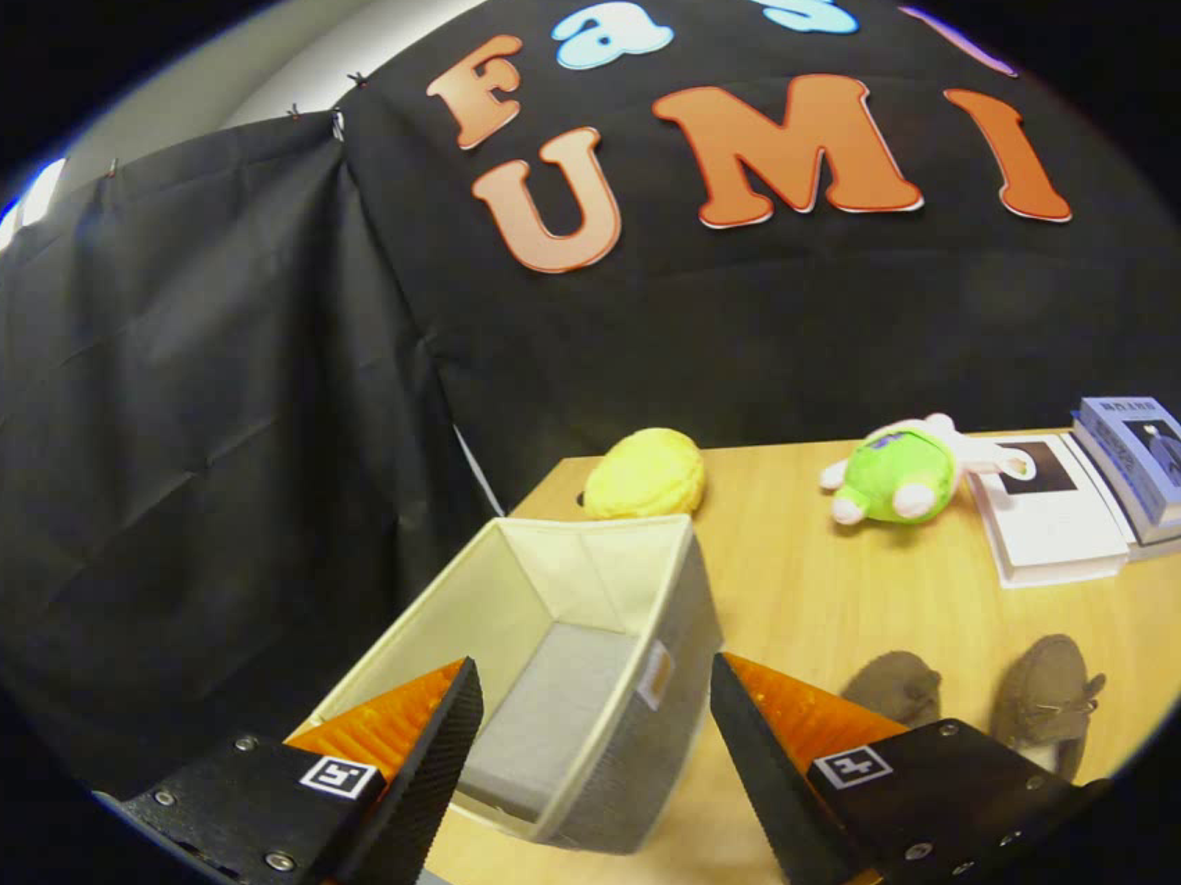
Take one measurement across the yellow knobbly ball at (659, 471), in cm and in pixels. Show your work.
Physical size ≈ 14.6 cm
Edges: (589, 478), (702, 467)
Size in pixels = √((702 − 589)² + (478 − 467)²) = 114 px
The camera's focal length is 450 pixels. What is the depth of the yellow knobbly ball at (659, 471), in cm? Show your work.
Distance from the camera = focal length × physical size ÷ size in pixels = 450 × 14.6 ÷ 114 = 57.6 cm
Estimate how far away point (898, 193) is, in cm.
42.3
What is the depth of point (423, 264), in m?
0.878
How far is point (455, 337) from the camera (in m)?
0.946
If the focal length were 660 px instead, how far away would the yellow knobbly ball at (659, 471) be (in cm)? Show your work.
Distance from the camera = focal length × physical size ÷ size in pixels = 660 × 14.6 ÷ 114 = 84.5 cm
